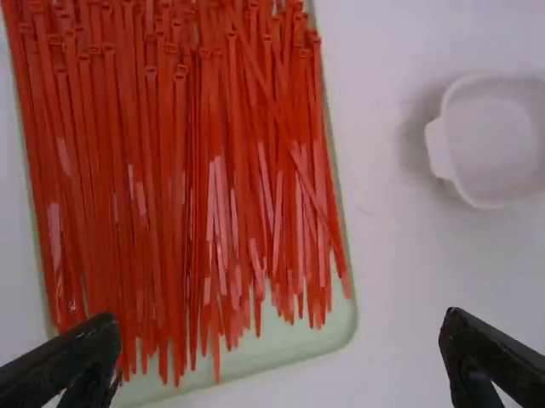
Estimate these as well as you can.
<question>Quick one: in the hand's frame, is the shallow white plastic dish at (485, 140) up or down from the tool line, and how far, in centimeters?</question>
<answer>down by 3</answer>
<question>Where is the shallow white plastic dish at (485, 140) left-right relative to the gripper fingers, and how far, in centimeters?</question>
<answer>right by 25</answer>
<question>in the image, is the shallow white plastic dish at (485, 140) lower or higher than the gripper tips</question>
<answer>higher</answer>
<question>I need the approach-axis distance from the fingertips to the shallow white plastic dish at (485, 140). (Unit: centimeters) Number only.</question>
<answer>32</answer>
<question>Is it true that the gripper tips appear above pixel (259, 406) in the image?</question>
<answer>yes</answer>
